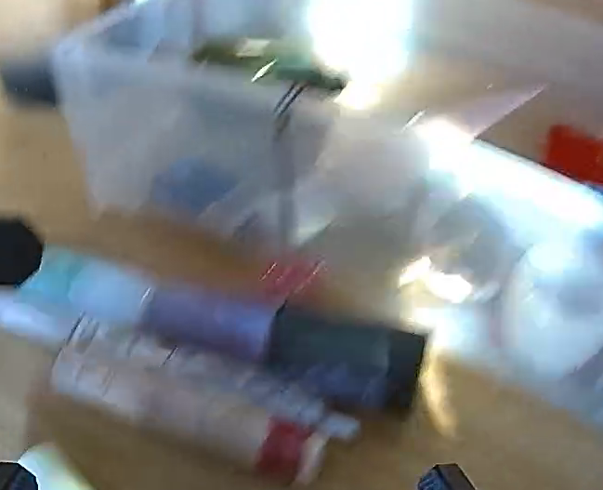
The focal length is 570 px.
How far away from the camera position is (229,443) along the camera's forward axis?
140 mm

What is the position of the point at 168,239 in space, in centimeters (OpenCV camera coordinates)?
(-5.1, -0.3, 21.8)

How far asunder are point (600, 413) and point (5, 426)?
0.186 meters

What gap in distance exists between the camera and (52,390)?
165mm

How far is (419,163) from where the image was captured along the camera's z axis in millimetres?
140

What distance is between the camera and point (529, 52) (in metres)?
0.249

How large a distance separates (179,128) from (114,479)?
10.9 centimetres

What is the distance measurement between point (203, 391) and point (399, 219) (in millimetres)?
72

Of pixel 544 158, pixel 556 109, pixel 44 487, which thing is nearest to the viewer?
pixel 44 487

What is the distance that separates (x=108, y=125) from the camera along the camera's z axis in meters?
0.195

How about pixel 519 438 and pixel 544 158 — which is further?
pixel 544 158

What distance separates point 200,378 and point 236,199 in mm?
62

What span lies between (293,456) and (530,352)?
0.078 meters

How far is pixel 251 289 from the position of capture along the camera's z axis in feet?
0.655

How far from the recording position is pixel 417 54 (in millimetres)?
283

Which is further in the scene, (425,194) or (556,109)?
(556,109)

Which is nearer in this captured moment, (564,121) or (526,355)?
(526,355)

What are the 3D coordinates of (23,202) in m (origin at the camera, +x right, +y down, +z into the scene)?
(-0.124, -0.022, 0.237)

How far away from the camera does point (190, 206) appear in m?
0.205

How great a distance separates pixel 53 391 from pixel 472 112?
20.3 cm

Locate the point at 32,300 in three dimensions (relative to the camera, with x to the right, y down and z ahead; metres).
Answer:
(-0.091, 0.017, 0.178)

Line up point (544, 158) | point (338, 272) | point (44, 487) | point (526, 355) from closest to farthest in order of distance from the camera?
point (44, 487)
point (526, 355)
point (338, 272)
point (544, 158)

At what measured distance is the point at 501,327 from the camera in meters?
0.161
